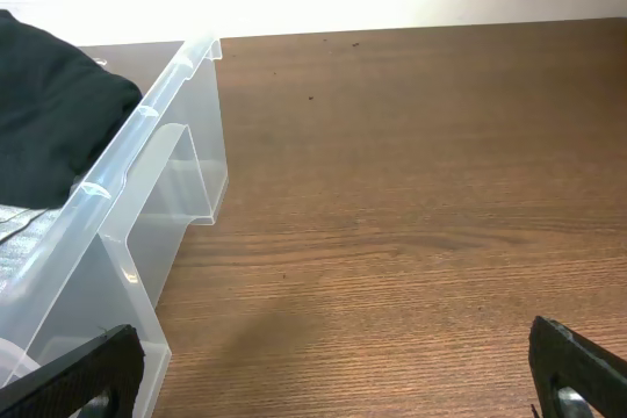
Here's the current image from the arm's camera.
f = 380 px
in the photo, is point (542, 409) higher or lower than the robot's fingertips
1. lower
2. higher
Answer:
1
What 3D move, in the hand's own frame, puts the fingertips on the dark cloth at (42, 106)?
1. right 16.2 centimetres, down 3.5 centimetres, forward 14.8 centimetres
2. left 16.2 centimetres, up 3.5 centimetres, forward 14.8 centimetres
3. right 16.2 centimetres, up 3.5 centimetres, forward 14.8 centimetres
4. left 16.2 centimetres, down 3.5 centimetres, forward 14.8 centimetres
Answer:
2
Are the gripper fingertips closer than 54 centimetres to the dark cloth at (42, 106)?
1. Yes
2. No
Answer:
1
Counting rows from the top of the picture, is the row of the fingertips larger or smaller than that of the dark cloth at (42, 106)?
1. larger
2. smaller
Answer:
1
